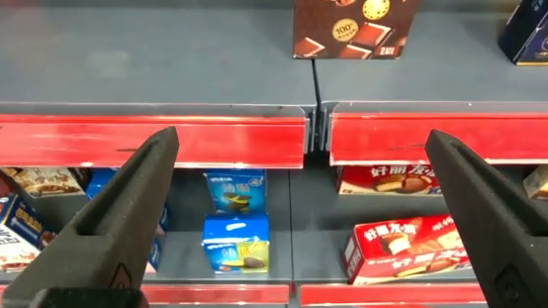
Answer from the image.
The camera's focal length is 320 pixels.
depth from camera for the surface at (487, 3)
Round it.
31 cm

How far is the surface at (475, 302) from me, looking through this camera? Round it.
56 cm

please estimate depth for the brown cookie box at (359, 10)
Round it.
23 cm

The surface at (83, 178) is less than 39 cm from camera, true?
nope

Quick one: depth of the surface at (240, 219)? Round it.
47 cm

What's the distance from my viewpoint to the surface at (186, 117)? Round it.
23 cm

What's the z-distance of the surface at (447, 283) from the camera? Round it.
53 cm

